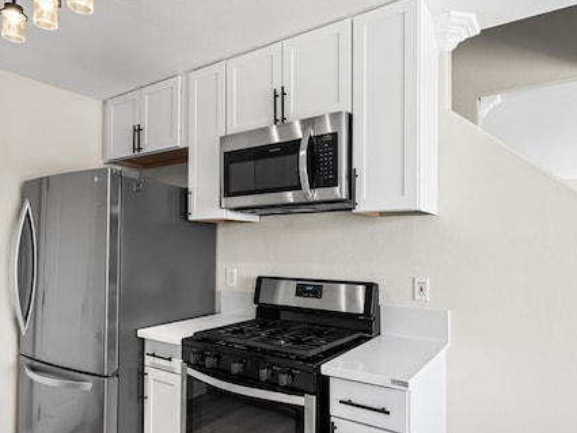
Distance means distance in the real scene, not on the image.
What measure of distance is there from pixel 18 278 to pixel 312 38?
2.21 meters

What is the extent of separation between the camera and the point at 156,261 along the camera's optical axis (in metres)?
2.47

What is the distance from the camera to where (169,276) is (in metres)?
2.55

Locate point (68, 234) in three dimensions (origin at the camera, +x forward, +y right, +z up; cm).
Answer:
(235, -124, -10)

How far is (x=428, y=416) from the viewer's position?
5.81 feet

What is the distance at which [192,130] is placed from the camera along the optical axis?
265cm

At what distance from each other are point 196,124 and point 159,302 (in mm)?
1091

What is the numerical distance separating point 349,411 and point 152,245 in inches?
56.2

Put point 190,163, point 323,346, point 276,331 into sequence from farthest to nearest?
point 190,163
point 276,331
point 323,346

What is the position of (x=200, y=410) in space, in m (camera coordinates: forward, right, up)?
(2.03, -0.43, -0.95)

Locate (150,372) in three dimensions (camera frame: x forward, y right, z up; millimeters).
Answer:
(2306, -772, -868)

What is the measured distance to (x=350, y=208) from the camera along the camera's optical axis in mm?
2180

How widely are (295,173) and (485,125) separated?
2535mm

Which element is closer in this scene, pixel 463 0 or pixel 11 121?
pixel 463 0

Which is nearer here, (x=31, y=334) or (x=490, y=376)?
(x=490, y=376)

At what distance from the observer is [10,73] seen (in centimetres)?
271

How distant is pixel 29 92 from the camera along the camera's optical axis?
2808mm

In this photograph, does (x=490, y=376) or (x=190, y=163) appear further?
(x=190, y=163)

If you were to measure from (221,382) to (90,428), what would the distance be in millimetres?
882

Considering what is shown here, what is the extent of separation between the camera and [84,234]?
2274 millimetres

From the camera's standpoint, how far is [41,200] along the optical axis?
8.22 ft

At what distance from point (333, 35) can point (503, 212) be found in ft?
3.81

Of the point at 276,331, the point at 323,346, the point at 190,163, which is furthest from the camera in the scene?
the point at 190,163
